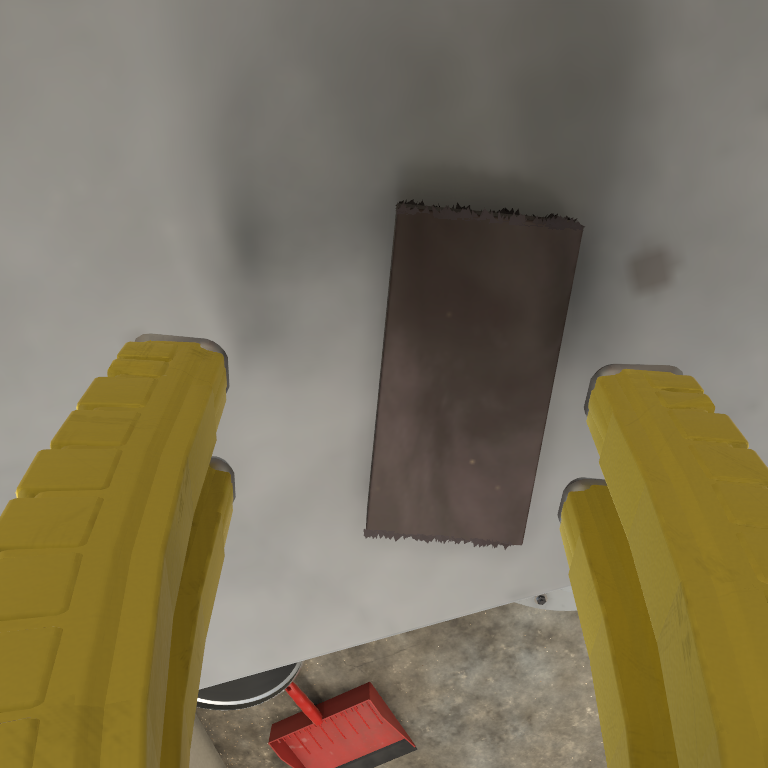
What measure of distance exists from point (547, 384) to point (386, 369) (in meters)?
0.047

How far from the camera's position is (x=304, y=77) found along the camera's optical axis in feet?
0.578

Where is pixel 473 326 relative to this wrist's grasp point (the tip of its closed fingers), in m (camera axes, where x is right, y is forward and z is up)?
(0.021, 0.039, 0.030)

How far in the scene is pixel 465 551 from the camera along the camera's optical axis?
0.226 metres

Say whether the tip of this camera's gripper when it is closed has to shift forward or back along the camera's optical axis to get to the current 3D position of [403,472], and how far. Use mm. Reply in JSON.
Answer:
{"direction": "forward", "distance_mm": 54}

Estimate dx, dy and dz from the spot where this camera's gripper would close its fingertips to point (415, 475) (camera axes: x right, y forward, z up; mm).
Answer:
(5, 54, -14)

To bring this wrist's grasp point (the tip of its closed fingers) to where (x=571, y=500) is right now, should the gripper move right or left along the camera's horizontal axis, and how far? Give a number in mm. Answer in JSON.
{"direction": "right", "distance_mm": 38}

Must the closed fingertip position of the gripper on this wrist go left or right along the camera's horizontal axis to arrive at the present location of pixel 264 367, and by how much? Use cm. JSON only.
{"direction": "left", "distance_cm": 4.1}

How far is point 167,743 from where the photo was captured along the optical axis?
0.305 ft

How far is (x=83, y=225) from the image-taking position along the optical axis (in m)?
0.189

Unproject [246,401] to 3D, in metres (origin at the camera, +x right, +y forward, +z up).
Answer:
(-0.043, 0.207, -0.005)

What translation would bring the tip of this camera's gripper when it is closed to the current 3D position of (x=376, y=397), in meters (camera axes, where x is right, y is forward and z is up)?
(-0.007, 0.061, 0.010)

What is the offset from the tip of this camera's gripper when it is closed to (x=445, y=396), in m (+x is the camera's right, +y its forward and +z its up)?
(0.013, 0.046, 0.010)

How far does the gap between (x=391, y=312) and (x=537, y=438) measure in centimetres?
5.8

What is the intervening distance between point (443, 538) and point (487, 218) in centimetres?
9.9

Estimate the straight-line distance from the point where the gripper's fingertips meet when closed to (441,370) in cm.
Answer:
4.8

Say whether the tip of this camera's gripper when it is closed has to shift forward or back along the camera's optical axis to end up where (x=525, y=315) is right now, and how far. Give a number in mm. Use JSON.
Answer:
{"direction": "forward", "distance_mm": 38}

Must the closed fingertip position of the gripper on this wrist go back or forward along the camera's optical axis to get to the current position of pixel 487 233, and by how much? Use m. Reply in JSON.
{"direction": "forward", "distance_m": 0.030}

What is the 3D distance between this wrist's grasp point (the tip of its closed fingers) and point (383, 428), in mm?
49

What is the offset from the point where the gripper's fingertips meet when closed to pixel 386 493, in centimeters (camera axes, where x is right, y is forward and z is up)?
(-0.4, 5.7, -2.0)
